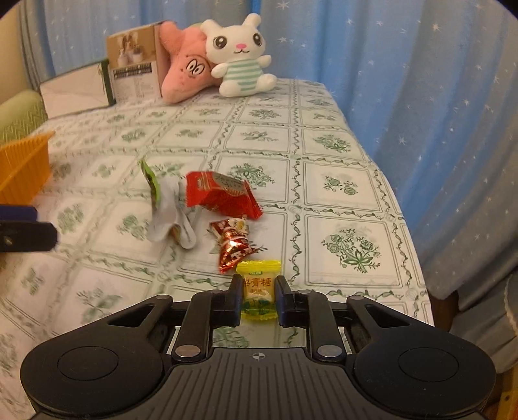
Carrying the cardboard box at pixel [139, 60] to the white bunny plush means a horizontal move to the right in the frame.
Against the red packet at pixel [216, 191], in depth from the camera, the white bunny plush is farther.
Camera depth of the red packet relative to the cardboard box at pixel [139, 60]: closer.
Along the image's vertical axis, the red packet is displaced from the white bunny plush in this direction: down.
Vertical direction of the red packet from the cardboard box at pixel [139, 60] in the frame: down
